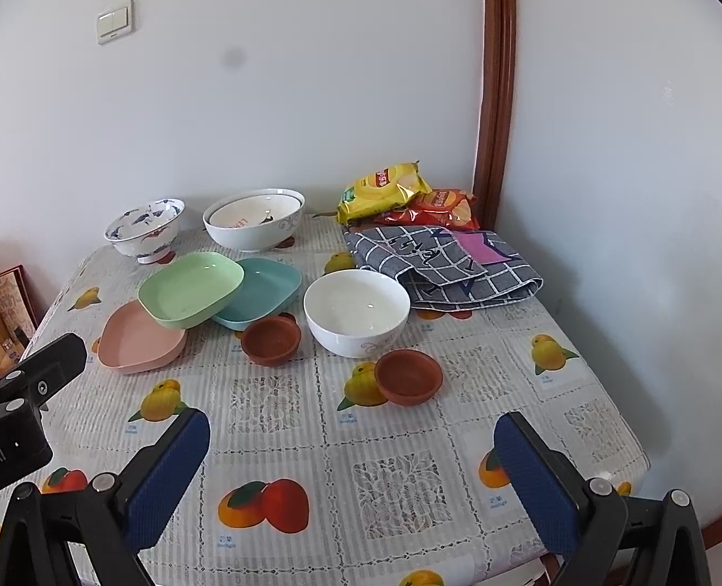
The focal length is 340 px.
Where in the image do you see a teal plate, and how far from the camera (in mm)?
(264, 290), 490 mm

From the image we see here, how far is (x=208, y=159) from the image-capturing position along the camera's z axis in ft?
2.063

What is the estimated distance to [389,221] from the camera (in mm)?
647

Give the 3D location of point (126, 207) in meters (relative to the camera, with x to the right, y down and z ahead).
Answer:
(-0.542, -0.212, 0.625)

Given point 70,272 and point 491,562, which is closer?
point 491,562

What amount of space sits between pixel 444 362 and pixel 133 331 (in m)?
0.435

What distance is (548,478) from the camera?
70 mm

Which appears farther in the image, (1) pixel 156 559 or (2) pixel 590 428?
(2) pixel 590 428

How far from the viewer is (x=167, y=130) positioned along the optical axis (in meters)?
0.568

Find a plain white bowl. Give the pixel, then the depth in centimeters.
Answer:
(357, 310), 42.7 centimeters

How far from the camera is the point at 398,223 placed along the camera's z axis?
65.0 centimetres

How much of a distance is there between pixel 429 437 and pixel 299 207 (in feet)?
1.544

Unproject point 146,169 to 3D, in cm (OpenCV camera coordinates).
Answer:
(-46.9, -28.4, 59.7)

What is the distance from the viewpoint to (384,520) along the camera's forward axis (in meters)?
0.241

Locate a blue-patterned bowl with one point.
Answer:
(145, 229)

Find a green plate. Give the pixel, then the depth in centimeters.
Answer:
(190,288), 44.3 centimeters

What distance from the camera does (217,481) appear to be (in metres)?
0.258

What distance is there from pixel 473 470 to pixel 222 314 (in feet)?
1.206

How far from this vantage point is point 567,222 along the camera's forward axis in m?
0.544

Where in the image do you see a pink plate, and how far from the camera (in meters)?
[139, 341], 0.392 meters

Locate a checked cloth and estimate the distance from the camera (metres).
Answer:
(448, 261), 0.517 metres

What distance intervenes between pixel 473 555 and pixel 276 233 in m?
0.533

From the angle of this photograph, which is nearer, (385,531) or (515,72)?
(385,531)
